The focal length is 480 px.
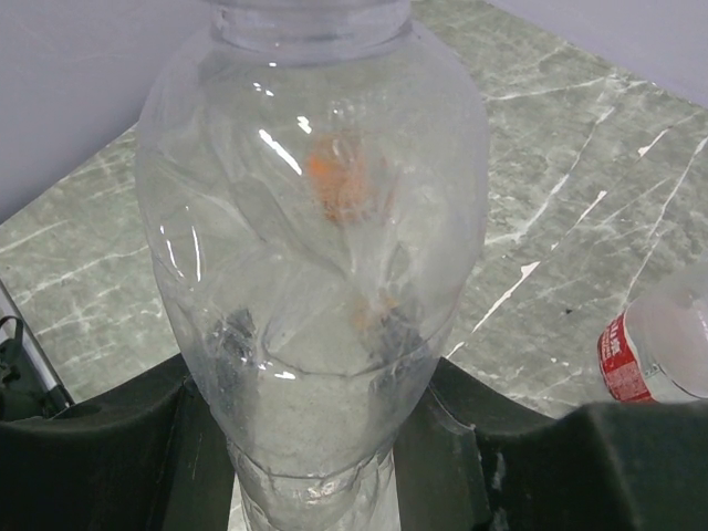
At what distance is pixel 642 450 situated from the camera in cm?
3.2

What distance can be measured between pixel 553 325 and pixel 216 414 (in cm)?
41.4

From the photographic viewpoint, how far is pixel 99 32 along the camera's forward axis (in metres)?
0.554

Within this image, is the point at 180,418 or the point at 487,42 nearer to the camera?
the point at 180,418

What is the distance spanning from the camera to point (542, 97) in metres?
0.574

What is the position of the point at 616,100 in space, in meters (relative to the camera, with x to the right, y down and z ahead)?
(0.302, -0.191, 0.559)

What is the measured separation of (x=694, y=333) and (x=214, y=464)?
0.288m

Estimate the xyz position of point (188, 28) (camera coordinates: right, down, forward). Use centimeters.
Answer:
(-22.2, -31.8, 63.1)

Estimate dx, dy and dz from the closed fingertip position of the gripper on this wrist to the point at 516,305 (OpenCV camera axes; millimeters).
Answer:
(166, 21, 318)

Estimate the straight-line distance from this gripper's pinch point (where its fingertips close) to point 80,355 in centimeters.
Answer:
45.5

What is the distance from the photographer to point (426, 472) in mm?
80

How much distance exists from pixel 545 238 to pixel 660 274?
10.8cm

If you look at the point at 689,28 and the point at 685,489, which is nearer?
the point at 685,489

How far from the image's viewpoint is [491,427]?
6.6cm

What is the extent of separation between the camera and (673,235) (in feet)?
1.576

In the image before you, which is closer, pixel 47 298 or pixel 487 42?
pixel 47 298

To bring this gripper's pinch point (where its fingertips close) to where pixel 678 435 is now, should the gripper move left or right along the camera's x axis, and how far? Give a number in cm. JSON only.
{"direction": "right", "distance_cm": 3.3}

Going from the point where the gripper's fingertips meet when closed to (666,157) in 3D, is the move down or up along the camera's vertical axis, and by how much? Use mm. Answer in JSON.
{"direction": "up", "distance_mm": 133}

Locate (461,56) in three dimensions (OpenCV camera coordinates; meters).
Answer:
(0.138, -0.268, 0.618)

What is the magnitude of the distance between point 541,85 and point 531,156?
10.7cm

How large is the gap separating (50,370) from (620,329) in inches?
21.27

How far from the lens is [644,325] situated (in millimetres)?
333

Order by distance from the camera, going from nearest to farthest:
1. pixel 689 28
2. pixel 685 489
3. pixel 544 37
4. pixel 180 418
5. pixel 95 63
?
pixel 685 489, pixel 180 418, pixel 689 28, pixel 95 63, pixel 544 37

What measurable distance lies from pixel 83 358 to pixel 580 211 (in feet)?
1.782

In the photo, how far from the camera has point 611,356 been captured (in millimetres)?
374

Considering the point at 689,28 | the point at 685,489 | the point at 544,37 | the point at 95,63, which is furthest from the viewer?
the point at 544,37

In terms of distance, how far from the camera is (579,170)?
0.524m
